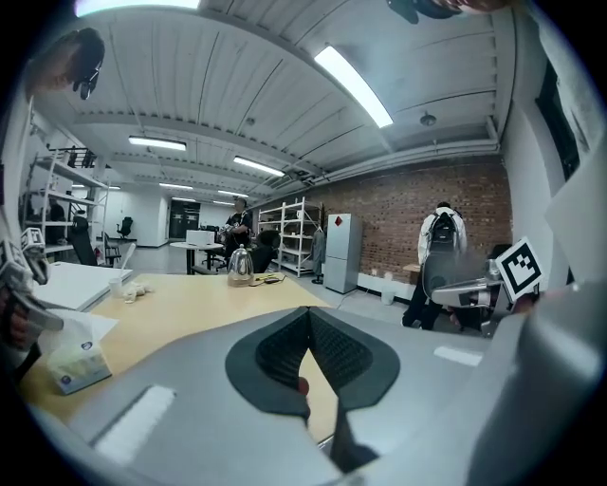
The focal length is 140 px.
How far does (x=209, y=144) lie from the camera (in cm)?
241.8

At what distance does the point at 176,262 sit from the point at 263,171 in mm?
3569

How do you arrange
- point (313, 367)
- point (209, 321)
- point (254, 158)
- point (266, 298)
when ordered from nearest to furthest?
point (313, 367), point (209, 321), point (266, 298), point (254, 158)

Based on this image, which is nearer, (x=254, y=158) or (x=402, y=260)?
(x=402, y=260)

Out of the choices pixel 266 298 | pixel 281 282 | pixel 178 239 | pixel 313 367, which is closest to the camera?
pixel 313 367

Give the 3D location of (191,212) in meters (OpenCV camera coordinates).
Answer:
(-4.326, -1.014, 4.512)

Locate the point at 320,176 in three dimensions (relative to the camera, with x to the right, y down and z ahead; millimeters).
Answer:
(376, -1640, 3536)

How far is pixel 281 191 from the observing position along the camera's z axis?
506.8 cm

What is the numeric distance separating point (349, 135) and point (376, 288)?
9.538 ft

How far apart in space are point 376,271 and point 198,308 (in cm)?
285.5

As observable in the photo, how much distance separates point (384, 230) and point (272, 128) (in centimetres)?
276.7

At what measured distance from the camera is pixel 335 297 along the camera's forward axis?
2.419m

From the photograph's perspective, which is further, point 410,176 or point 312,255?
point 312,255

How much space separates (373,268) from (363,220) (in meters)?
0.997

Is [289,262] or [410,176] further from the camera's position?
[289,262]

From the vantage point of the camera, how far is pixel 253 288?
2.459ft

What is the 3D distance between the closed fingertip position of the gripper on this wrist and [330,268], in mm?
2732

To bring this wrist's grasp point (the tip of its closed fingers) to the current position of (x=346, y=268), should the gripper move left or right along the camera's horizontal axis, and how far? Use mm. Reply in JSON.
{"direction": "right", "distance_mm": 737}

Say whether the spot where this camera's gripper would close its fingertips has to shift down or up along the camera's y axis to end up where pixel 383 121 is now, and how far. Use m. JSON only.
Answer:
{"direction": "up", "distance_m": 1.452}

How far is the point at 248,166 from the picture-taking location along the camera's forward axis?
11.838 ft

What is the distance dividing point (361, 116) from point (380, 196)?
5.090 ft

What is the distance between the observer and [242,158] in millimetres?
2541

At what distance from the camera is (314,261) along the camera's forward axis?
3.124m

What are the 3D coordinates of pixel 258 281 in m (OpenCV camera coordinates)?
(-0.299, 0.270, 0.861)

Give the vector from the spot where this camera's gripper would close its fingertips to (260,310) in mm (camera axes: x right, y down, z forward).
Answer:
(-191, 237, 417)

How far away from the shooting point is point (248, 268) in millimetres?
778

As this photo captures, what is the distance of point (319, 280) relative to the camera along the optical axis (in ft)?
10.415
